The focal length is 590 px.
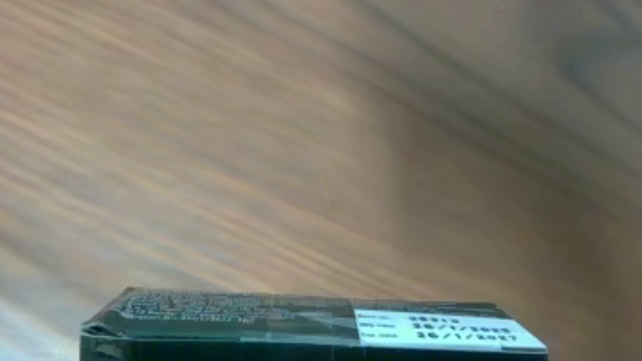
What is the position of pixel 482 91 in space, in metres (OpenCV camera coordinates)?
(0.081, -0.045, 0.297)

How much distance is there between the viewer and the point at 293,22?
0.951 ft

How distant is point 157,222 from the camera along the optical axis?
0.269 metres

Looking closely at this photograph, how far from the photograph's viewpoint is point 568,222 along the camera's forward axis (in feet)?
0.964

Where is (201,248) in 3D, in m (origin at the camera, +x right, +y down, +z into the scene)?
(-0.056, 0.031, 0.270)

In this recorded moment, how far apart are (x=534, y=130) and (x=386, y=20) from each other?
0.305 feet

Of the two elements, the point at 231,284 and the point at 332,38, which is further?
the point at 332,38

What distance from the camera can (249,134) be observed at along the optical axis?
280 mm

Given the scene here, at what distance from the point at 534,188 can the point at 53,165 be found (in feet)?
0.761

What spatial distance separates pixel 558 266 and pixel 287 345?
249mm

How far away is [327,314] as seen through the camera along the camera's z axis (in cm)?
8.5

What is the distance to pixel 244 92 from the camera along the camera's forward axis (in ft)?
0.927

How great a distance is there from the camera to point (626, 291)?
0.293m

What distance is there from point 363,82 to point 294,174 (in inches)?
2.25

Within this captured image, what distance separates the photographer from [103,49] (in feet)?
0.909

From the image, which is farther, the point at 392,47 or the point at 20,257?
the point at 392,47

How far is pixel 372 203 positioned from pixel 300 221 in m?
0.036

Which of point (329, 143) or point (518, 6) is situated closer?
point (329, 143)

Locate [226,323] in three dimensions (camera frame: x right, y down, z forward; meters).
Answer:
(-0.012, 0.019, 0.077)

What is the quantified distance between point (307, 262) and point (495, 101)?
0.407 feet

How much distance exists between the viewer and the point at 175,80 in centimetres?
27.9
